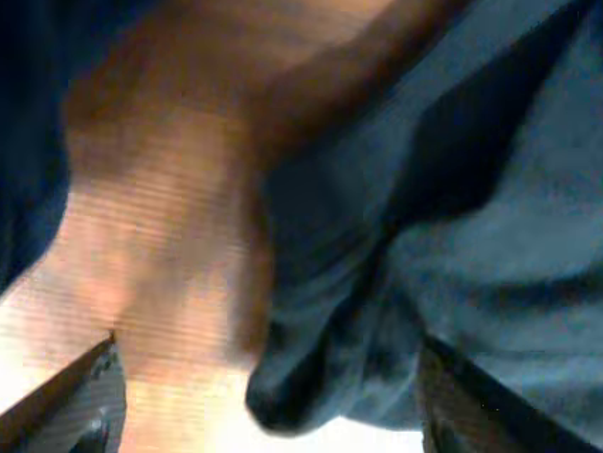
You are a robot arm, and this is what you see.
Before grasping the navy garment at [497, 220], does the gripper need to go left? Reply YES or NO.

NO

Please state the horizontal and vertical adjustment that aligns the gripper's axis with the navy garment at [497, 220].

Right 44 mm; up 30 mm.

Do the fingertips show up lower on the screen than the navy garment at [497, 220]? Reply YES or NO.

YES.

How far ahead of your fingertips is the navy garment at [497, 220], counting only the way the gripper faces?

7 mm.

